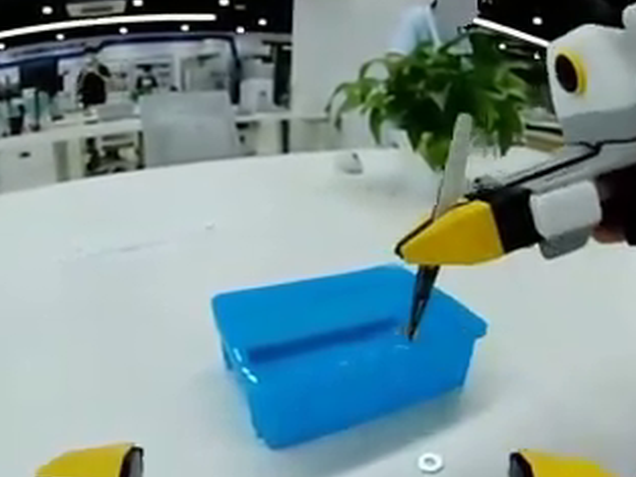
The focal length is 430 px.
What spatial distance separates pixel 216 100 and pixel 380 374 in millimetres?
1800

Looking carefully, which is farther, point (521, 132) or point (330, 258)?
point (521, 132)

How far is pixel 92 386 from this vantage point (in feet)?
0.912

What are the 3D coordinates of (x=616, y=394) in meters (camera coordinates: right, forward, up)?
(0.237, 0.263, -0.124)

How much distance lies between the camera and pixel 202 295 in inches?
16.82

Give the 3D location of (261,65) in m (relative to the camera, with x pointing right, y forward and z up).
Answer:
(-0.697, 4.870, 2.094)

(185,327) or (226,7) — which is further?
(226,7)

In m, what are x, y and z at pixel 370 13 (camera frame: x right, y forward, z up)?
(0.392, 2.929, 1.723)

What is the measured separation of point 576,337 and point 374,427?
0.229 m

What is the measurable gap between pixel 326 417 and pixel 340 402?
1.3cm

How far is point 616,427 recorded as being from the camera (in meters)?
0.231

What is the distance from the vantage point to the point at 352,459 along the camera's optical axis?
23.0 centimetres

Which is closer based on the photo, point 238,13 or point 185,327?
point 185,327

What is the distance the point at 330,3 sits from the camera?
3091 millimetres

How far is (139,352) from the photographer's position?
32.7 centimetres

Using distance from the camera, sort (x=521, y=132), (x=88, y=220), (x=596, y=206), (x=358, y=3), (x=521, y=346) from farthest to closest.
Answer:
(x=358, y=3) > (x=521, y=132) > (x=88, y=220) > (x=521, y=346) > (x=596, y=206)

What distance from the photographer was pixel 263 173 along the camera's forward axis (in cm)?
99.6

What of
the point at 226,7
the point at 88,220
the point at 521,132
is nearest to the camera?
the point at 88,220

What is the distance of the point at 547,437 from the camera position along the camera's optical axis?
0.234 m

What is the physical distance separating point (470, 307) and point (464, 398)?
0.146 m

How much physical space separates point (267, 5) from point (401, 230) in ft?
16.642

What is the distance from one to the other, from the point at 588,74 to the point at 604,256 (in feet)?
1.565

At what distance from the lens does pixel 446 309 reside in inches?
12.30
